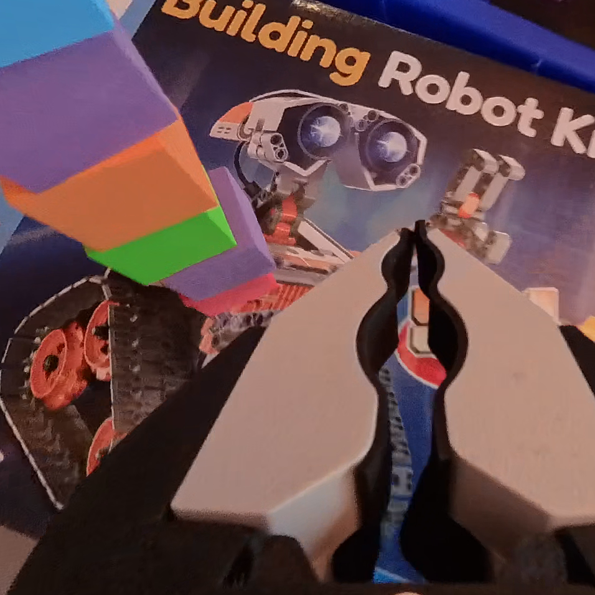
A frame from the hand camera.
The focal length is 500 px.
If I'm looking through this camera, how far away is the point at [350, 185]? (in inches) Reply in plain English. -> The point at [350, 185] lies at roughly 7.4 inches from the camera.
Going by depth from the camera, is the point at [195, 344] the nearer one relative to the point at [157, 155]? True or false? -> false
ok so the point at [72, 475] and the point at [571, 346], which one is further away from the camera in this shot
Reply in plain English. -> Comparing the point at [72, 475] with the point at [571, 346], the object at greater depth is the point at [72, 475].
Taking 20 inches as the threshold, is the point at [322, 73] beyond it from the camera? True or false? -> false
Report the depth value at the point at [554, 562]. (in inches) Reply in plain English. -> The point at [554, 562] appears at a camera distance of 2.1 inches.
